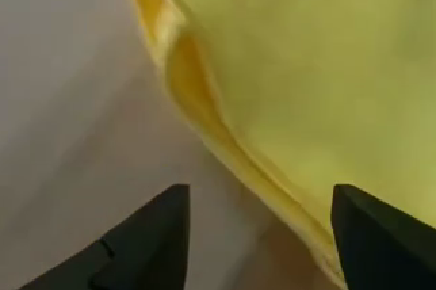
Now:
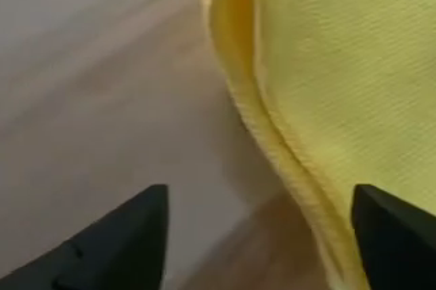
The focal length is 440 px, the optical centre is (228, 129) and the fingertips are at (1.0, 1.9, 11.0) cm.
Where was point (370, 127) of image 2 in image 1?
[343, 134]
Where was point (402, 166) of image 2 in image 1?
[378, 163]
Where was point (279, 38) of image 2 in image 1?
[236, 80]
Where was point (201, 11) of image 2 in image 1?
[155, 73]
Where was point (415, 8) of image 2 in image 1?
[365, 3]
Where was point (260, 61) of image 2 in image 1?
[224, 108]
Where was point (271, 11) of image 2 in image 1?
[221, 61]
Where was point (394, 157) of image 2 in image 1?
[370, 157]
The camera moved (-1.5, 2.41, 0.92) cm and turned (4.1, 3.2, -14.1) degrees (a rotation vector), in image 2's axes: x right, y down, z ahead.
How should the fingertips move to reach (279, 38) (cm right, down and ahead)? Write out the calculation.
Match in image 1: (236, 80)
Lens distortion: small
Corrected for the turn = (236, 80) rotated by (-4.1, -3.2, 14.1) degrees = (219, 112)
Disparity in y = 112 − 38 = 74 px
Pixels from centre = 112 − 129 = -17 px
Depth = (focal length × move down − pixels from centre × move ahead) ÷ disparity = (440 × 2.41 − (-17) × 0.92) ÷ 74 = (1060.4 − (-15.64)) ÷ 74 = 1076.04 ÷ 74 = 14.5 cm
Right of the camera = (x − centre x) × depth ÷ focal length = (279 − 228) × 14.5 ÷ 440 = 1.7 cm
Down from the camera = (y − centre y) × depth ÷ focal length = (38 − 129) × 14.5 ÷ 440 = -3.0 cm
From the fingertips = (right, down, depth) − fingertips = (1.7, -3.0, 14.5) − (1.0, 1.9, 11.0) = (0.7, -4.9, 3.5) cm
Between the fingers? no
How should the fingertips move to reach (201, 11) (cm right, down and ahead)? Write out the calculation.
Match in image 1: (155, 73)
Lens distortion: small
Corrected for the turn = (155, 73) rotated by (-4.1, -3.2, 14.1) degrees = (143, 85)
Disparity in y = 85 − 11 = 74 px
Pixels from centre = 85 − 129 = -44 px
Depth = (focal length × move down − pixels from centre × move ahead) ÷ disparity = (440 × 2.41 − (-44) × 0.92) ÷ 74 = (1060.4 − (-40.48)) ÷ 74 = 1100.88 ÷ 74 = 14.9 cm
Right of the camera = (x − centre x) × depth ÷ focal length = (201 − 228) × 14.9 ÷ 440 = -0.9 cm
Down from the camera = (y − centre y) × depth ÷ focal length = (11 − 129) × 14.9 ÷ 440 = -4.0 cm
From the fingertips = (right, down, depth) − fingertips = (-0.9, -4.0, 14.9) − (1.0, 1.9, 11.0) = (-1.9, -5.9, 3.9) cm
Between the fingers? no
